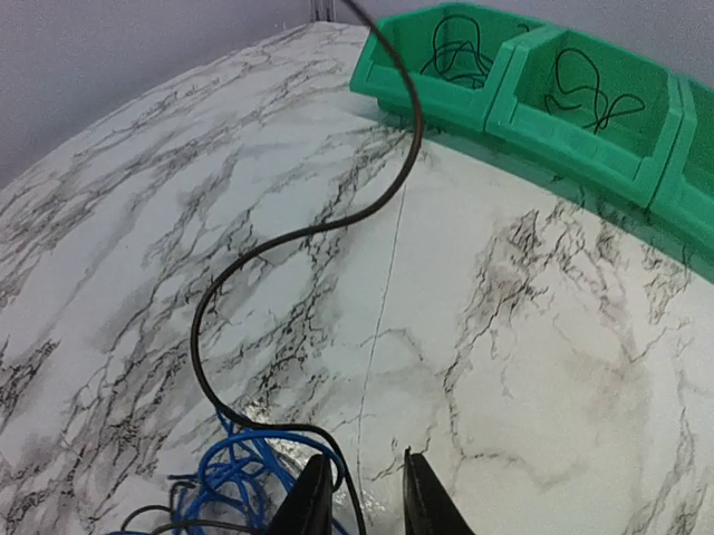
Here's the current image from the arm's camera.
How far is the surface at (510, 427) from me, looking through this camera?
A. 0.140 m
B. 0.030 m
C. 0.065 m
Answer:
A
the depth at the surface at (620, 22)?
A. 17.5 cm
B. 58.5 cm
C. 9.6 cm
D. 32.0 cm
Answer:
D
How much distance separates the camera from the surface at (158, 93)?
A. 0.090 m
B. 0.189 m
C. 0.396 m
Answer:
C
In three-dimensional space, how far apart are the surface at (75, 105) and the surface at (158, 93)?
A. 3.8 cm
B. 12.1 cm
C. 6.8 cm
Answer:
B
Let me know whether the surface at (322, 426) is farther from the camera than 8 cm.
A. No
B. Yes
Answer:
B
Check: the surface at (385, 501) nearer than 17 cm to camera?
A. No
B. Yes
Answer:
B
